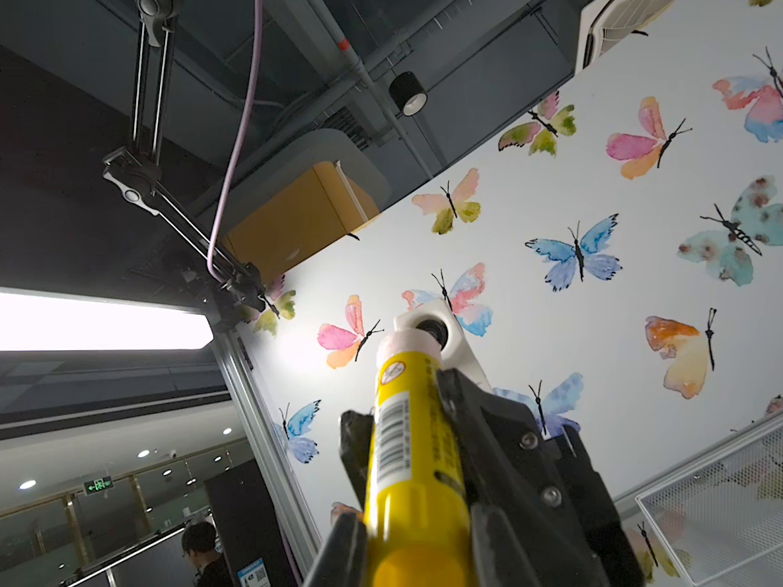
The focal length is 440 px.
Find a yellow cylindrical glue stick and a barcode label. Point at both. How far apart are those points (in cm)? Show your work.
Yellow cylindrical glue stick: pixel (415, 508), depth ≈ 9.4 cm
Barcode label: pixel (393, 448), depth ≈ 11.2 cm
Offset in the image plane ≈ 0.8 cm
Depth offset = 11.2 − 9.4 = 1.8 cm
Straight-line distance = √(offset in the image plane² + depth offset²) = √(0.8² + 1.8²) = 2.0 cm
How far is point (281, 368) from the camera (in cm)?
75.2
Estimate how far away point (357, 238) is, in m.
0.773
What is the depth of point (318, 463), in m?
0.715
